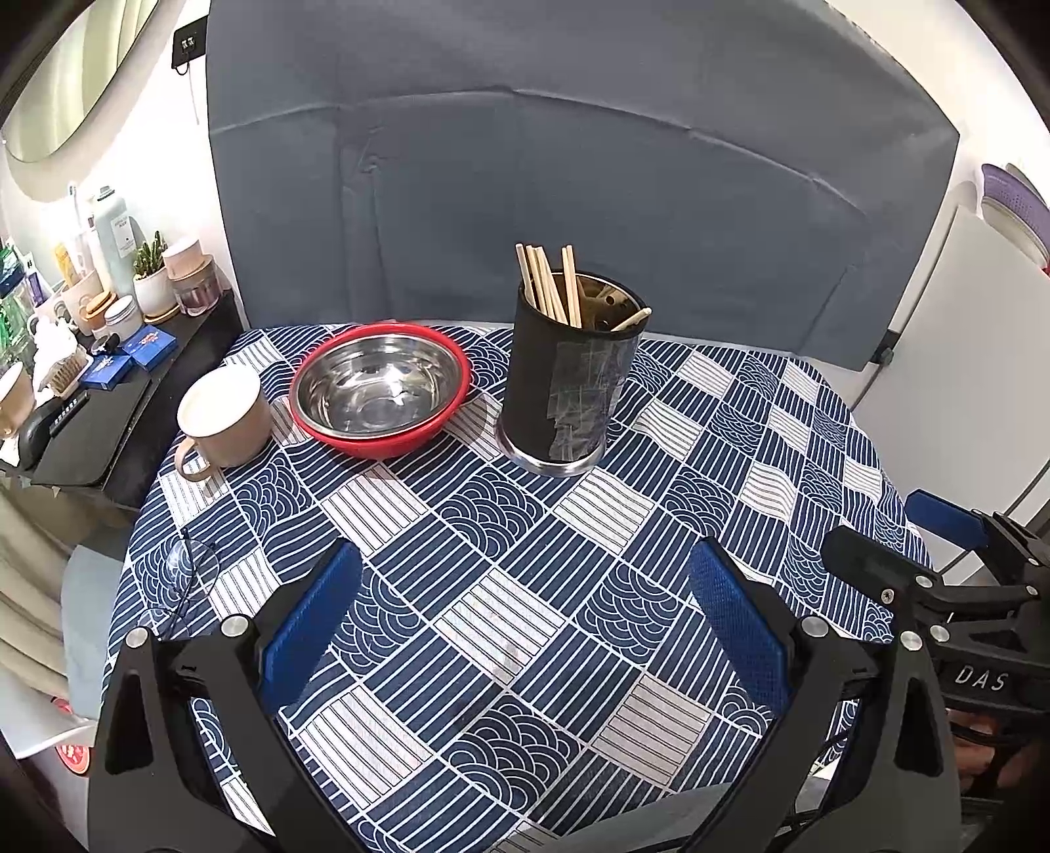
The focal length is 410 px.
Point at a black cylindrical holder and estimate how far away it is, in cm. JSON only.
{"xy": [566, 374], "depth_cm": 30.2}
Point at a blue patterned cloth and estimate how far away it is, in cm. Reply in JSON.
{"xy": [526, 676], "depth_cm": 25.5}
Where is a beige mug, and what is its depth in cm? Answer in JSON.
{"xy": [224, 413], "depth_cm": 29.9}
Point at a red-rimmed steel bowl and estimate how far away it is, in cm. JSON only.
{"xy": [428, 353], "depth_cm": 41.5}
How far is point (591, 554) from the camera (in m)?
0.332
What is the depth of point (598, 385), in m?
0.313
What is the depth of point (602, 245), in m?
0.464
